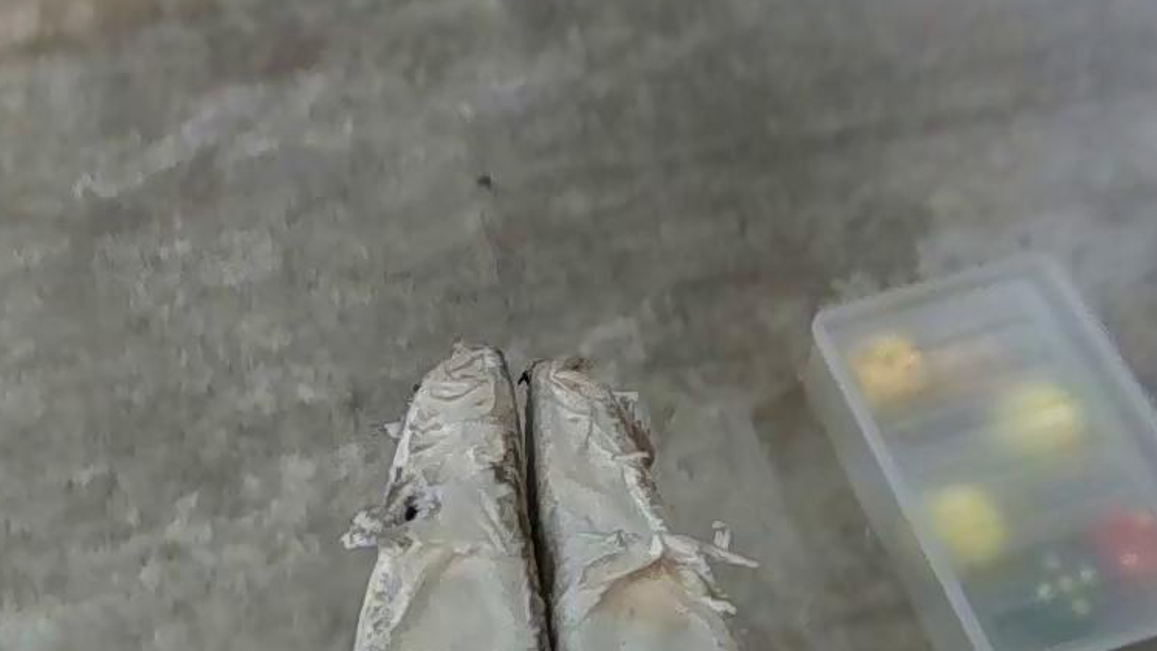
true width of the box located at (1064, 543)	0.193 m
